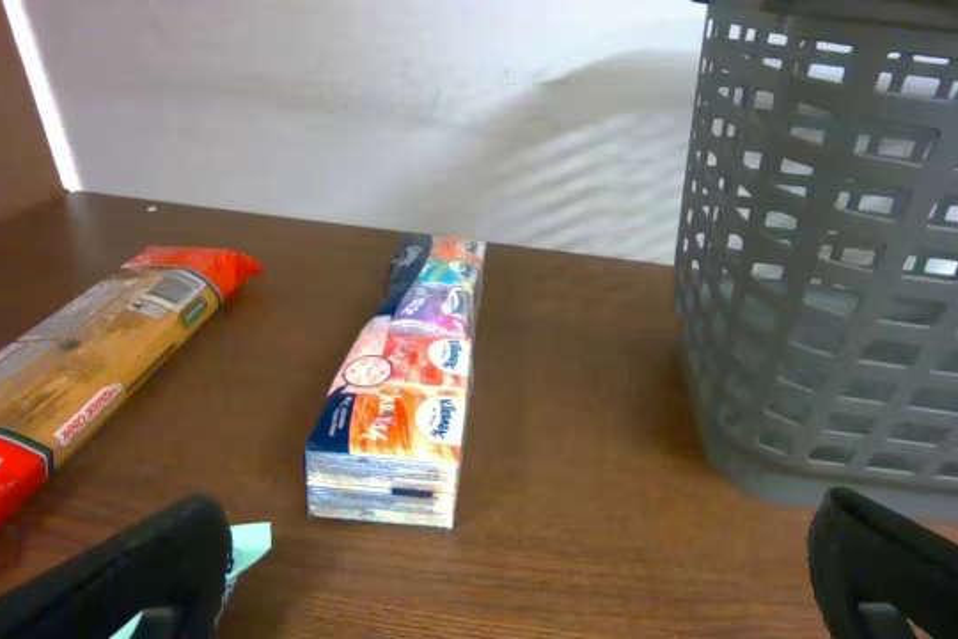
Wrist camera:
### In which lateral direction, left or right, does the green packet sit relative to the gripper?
From what I can see, left.

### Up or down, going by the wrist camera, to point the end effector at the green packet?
Down, in the camera frame.

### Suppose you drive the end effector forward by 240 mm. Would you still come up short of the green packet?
Nope

